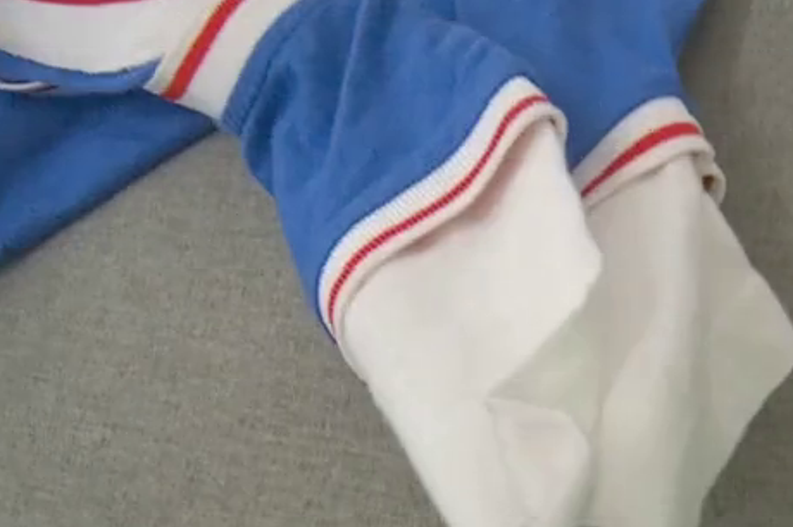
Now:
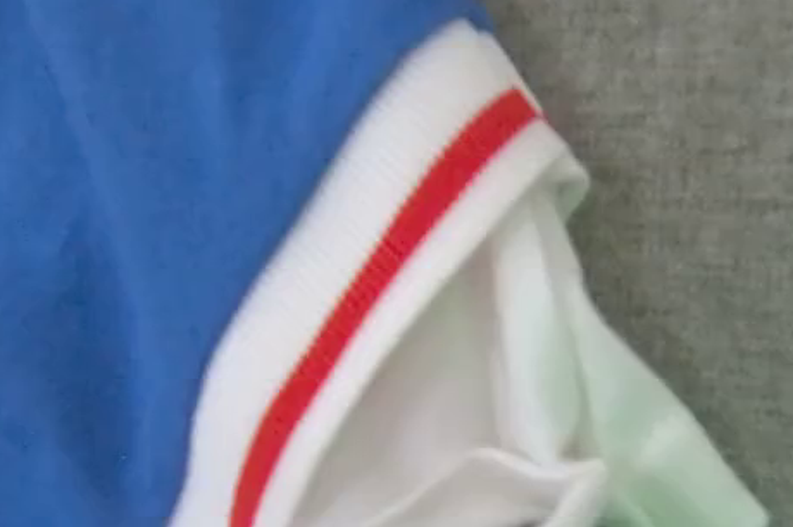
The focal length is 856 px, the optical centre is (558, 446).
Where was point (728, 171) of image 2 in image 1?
out of view
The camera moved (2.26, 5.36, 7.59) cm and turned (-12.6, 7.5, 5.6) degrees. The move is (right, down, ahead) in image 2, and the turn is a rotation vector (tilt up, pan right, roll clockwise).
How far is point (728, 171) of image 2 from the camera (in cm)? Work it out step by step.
Match in image 1: out of view, so can't triangulate
Depth ≈ 10.2 cm
